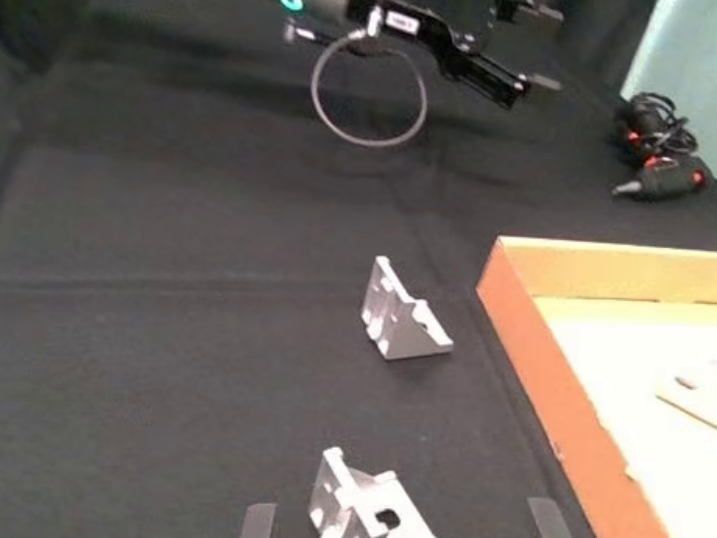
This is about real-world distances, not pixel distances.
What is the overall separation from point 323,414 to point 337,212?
168 millimetres

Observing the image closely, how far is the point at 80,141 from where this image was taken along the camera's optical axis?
0.405 metres

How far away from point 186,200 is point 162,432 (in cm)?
17.4

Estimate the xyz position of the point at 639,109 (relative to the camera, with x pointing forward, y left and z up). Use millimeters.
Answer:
(573, -259, 146)

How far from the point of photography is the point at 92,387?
25.6 cm

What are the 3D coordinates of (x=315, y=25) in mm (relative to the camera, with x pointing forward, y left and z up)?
(441, 30, 170)

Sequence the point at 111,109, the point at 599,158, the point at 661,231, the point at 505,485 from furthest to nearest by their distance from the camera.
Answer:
the point at 599,158 > the point at 661,231 > the point at 111,109 > the point at 505,485

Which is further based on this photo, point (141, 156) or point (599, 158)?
point (599, 158)

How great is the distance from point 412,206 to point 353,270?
9.3 cm

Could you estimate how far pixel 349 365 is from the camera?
29.8 cm

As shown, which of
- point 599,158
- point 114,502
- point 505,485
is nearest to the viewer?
point 114,502

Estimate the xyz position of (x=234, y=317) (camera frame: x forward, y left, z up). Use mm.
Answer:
(308, 62, -25)

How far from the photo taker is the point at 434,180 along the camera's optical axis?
0.470 metres

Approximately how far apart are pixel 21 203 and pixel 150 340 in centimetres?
12.9

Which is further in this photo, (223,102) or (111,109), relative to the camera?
(223,102)

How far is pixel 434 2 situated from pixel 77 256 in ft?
0.884

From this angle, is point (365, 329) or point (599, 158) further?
point (599, 158)

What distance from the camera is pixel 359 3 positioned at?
40.3 cm

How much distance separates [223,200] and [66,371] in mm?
160

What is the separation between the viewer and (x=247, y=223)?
1.225 feet

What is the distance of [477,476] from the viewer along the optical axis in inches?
10.33

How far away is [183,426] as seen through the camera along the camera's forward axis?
0.821 feet

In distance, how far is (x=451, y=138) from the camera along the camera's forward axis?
0.535 meters
